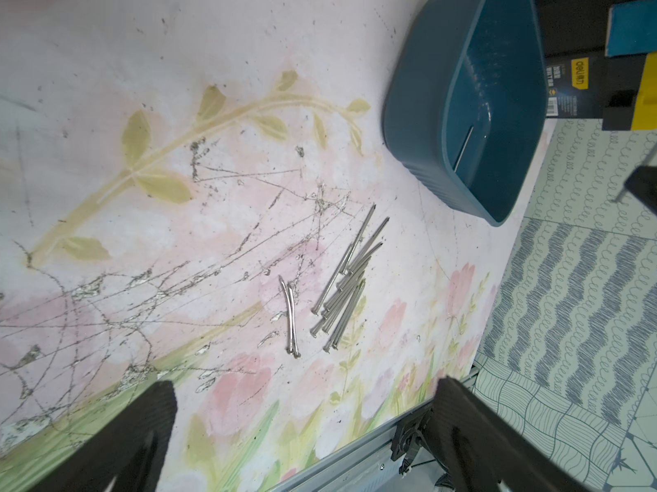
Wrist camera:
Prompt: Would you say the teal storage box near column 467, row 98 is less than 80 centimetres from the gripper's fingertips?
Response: Yes.

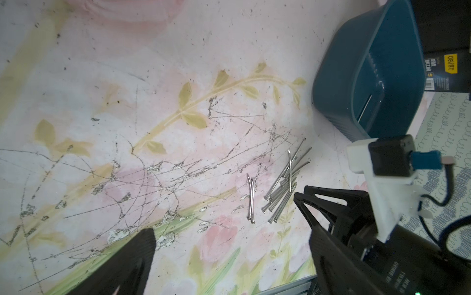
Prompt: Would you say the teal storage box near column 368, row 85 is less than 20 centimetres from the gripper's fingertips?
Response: No.

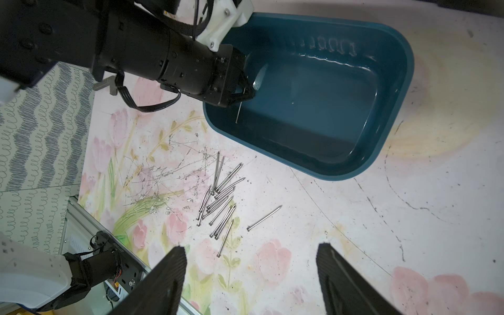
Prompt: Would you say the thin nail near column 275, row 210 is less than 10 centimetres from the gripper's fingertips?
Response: No.

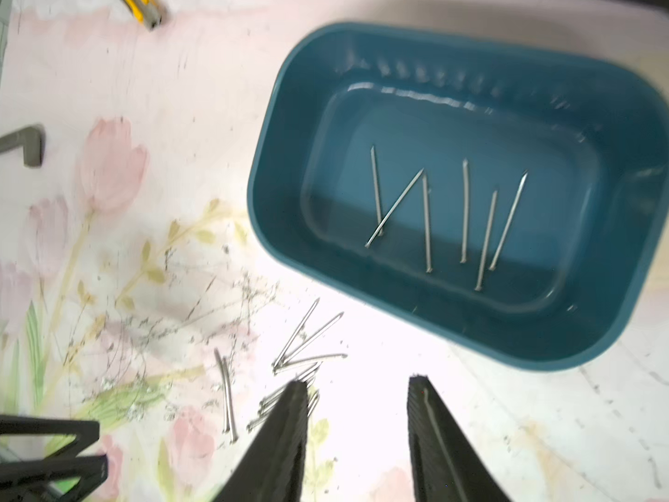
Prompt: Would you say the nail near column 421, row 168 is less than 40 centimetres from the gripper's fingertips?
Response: Yes.

